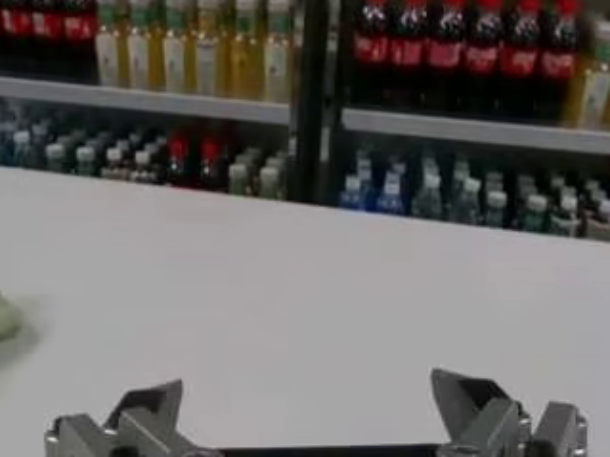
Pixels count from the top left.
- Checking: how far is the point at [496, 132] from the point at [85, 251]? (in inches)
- About 37in apart.
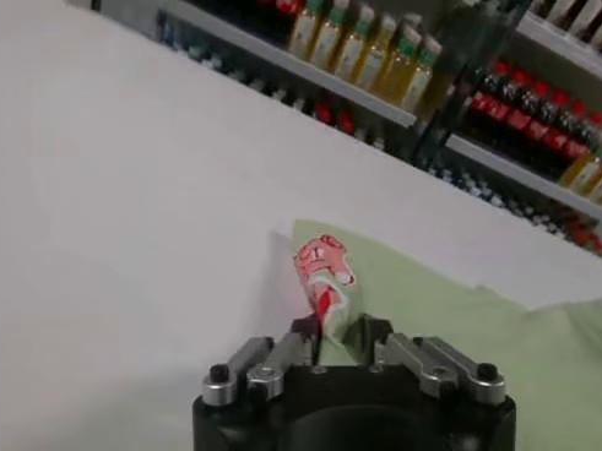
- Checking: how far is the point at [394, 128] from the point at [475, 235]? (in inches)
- About 41in apart.
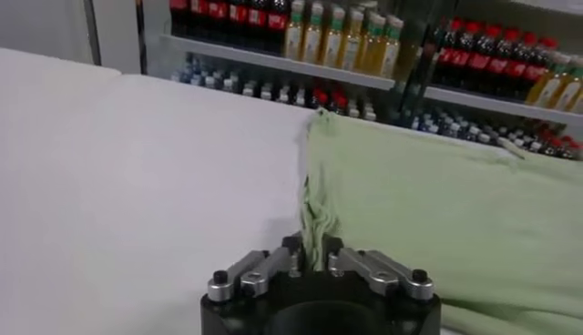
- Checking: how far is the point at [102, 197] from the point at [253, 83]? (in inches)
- About 40in apart.
